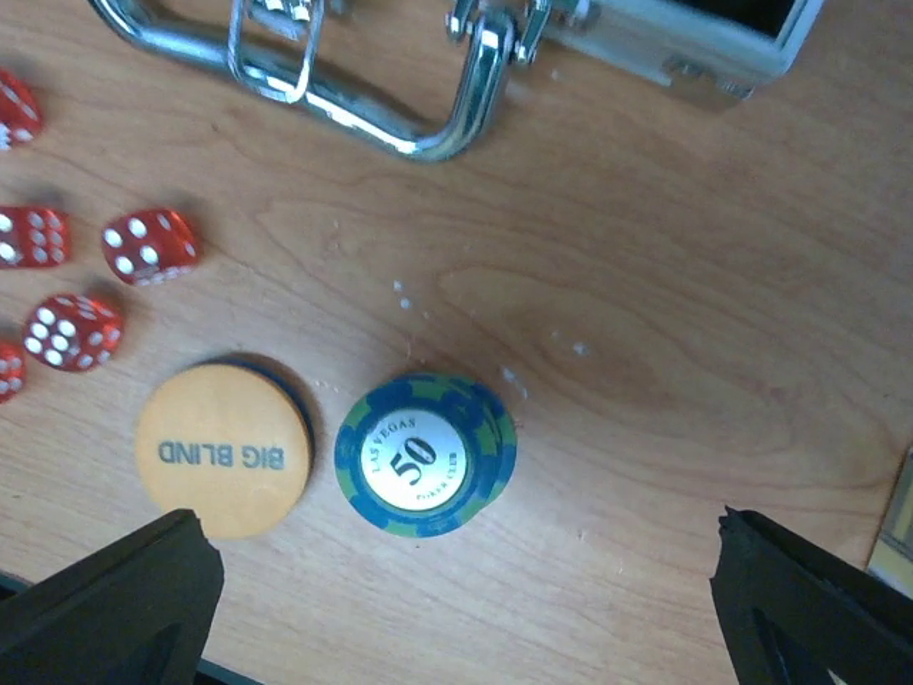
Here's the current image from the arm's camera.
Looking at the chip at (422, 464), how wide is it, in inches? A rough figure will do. ~2 in
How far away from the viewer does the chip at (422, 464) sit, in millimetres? ~137 mm
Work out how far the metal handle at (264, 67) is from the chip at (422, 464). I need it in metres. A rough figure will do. ~0.10 m
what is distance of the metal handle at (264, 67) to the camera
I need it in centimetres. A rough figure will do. ~13 cm
